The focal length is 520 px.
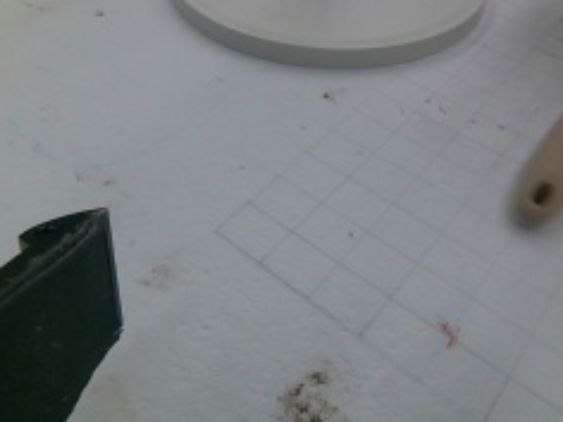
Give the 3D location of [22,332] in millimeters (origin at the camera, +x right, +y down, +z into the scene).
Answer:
(-32, 15, 67)

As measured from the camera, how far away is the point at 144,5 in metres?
0.324

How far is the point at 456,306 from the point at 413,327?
19 millimetres

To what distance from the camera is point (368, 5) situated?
30.4 cm

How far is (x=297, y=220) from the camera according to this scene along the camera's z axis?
0.214m

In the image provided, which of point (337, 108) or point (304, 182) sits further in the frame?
point (337, 108)

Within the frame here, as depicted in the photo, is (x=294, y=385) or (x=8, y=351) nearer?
(x=8, y=351)

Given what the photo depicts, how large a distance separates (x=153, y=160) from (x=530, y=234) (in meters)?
0.166

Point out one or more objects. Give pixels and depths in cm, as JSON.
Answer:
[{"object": "small reddish fleck", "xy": [449, 334], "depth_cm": 18.0}]

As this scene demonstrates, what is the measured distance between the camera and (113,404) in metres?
0.167

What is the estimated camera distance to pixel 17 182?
22.8 centimetres

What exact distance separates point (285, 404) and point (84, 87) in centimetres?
19.3

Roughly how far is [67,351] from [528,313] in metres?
0.163

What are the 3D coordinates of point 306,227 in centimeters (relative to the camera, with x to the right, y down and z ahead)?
(1.1, 0.7, 21.1)

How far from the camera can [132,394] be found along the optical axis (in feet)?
0.552

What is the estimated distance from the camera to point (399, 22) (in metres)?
0.292

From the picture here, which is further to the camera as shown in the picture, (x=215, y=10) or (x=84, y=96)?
(x=215, y=10)

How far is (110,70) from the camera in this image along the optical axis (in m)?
0.280
